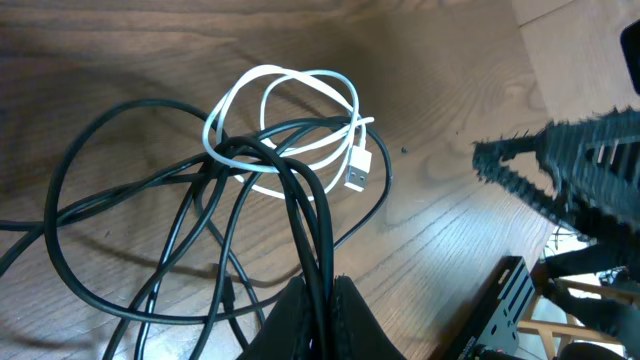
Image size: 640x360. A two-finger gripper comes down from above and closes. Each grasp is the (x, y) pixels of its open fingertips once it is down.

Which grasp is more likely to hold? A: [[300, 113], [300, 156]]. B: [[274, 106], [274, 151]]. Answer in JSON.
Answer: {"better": "A", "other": "off_balance"}

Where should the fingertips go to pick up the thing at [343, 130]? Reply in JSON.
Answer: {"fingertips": [[300, 117], [343, 157]]}

